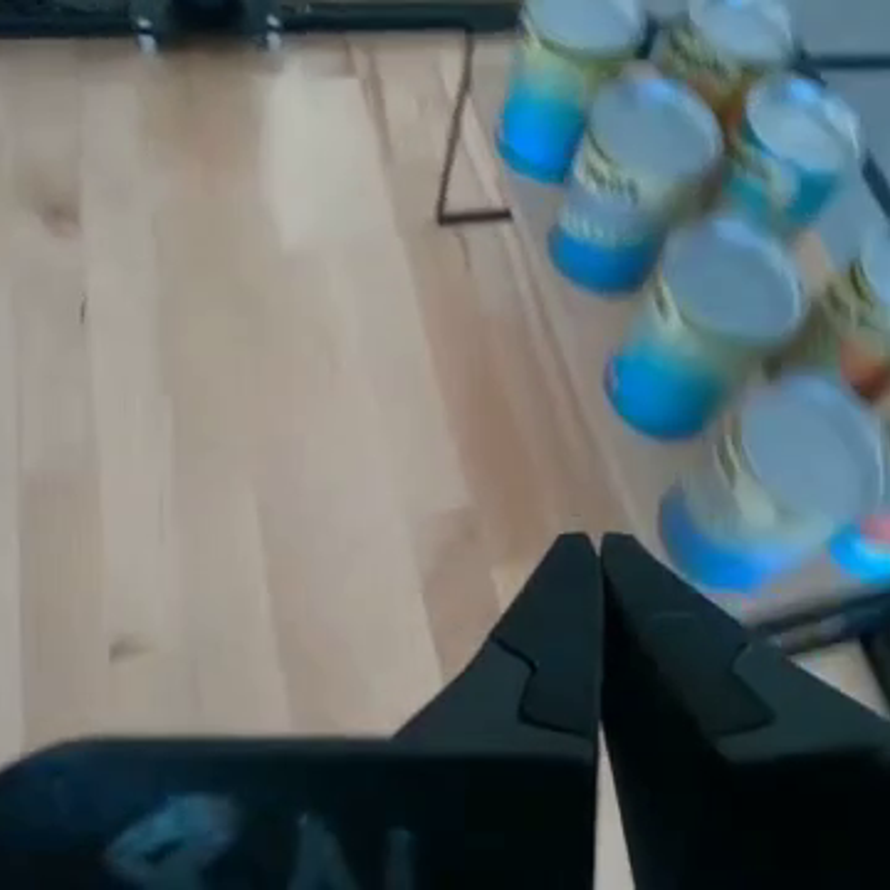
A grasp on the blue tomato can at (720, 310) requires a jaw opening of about 2.3 inches.
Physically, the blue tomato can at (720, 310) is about 4.4 inches in length.
